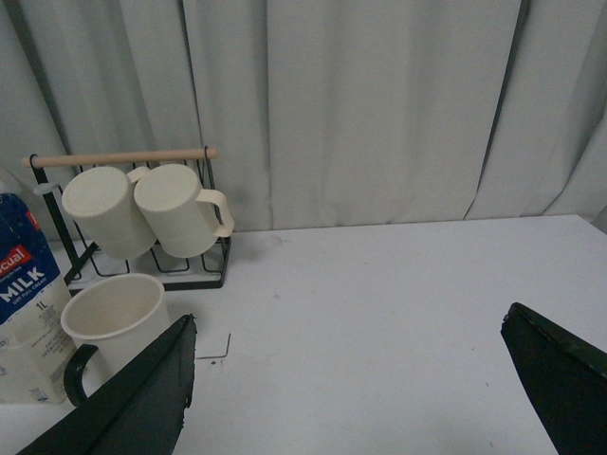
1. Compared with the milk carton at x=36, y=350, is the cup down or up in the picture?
up
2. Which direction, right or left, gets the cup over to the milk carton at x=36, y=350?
left
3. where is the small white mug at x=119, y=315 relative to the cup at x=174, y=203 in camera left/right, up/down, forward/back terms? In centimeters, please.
left 6.2, down 12.5, back 0.0
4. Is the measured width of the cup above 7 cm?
Yep.
